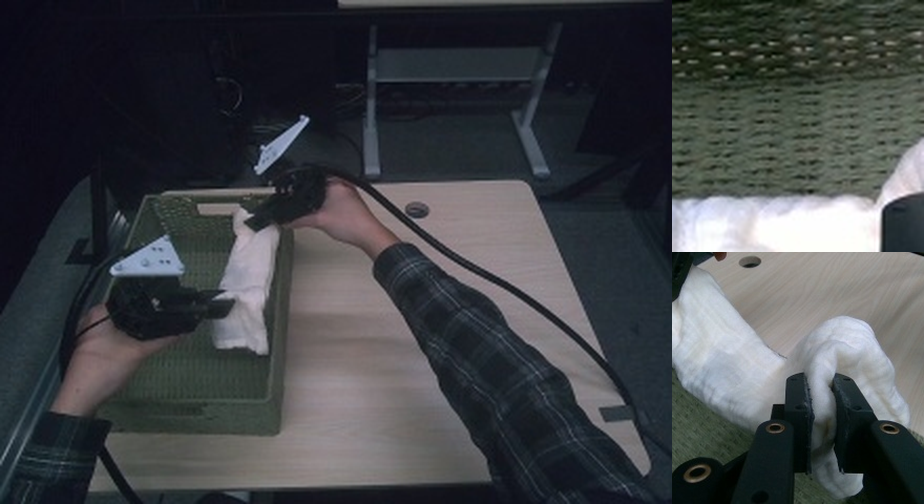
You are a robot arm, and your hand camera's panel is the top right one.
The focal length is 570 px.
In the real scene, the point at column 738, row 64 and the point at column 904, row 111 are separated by 4 inches, point to point.
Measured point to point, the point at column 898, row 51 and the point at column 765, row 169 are 4 inches apart.
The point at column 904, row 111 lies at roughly 14 inches from the camera.
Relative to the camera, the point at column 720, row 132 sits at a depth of 14 inches.
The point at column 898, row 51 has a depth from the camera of 14 inches.
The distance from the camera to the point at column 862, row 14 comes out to 13 inches.
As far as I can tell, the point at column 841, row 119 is 14 inches from the camera.
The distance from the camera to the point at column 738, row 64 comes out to 14 inches.
